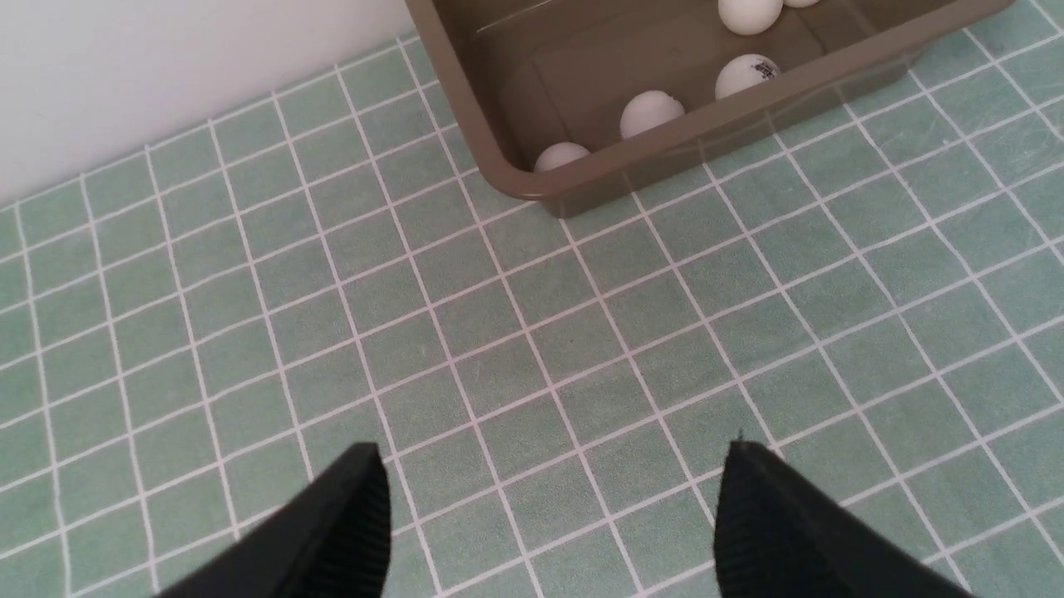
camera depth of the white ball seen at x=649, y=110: 44 cm.
